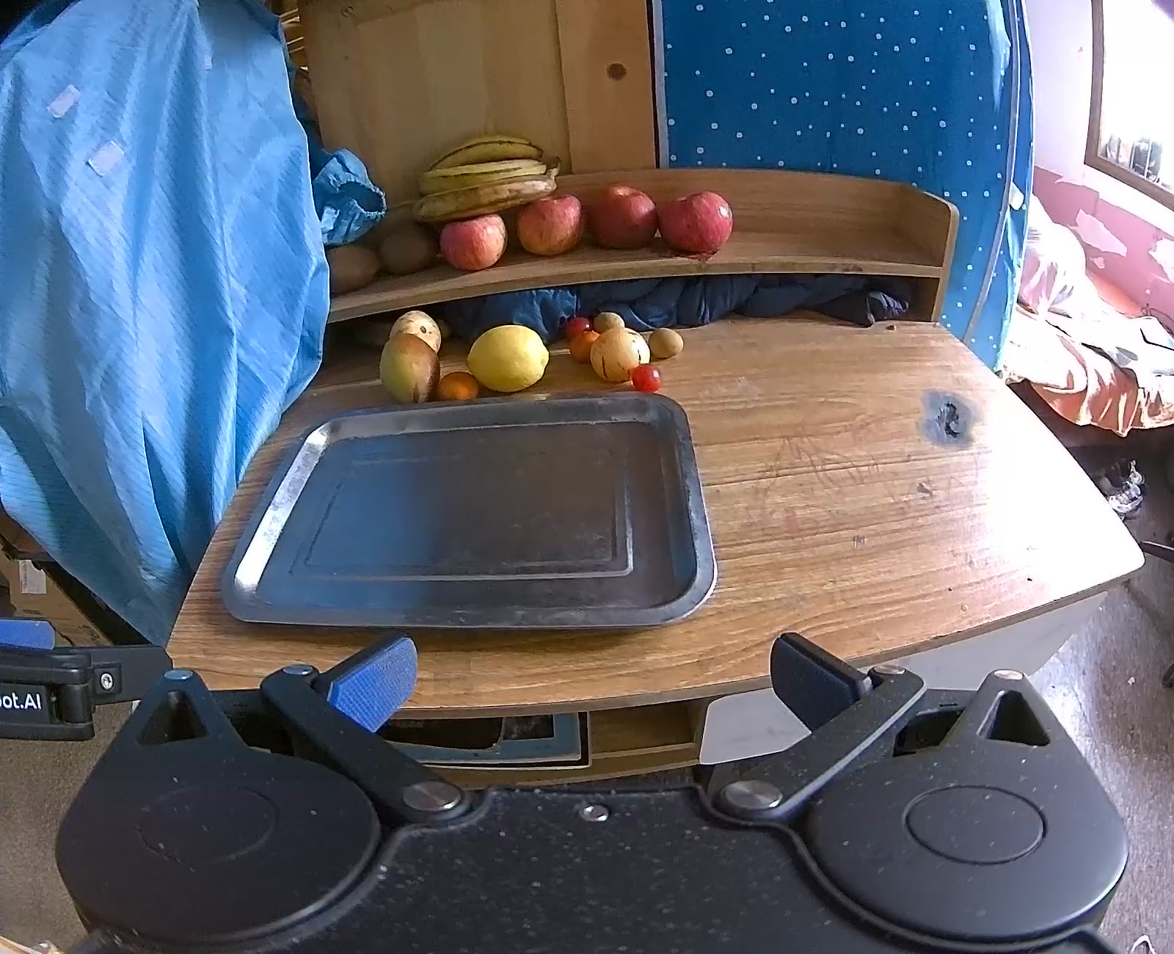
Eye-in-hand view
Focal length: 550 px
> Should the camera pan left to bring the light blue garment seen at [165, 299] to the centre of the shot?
yes
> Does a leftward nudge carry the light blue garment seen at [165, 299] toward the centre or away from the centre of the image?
away from the centre
